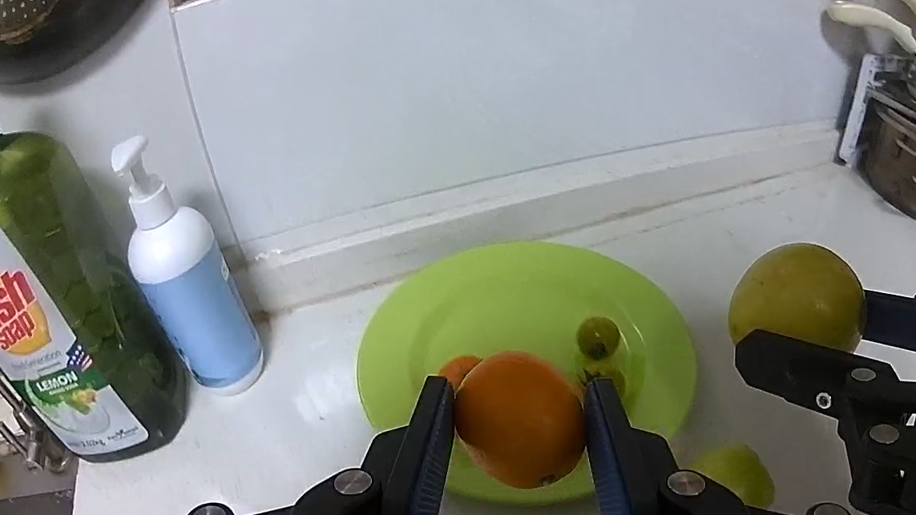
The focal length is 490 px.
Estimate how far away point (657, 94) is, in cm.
42.2
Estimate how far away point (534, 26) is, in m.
0.34
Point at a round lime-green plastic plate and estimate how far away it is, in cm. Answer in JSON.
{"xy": [525, 283], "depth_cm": 37.8}
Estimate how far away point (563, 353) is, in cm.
32.9
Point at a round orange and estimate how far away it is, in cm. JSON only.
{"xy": [521, 420], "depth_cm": 10.7}
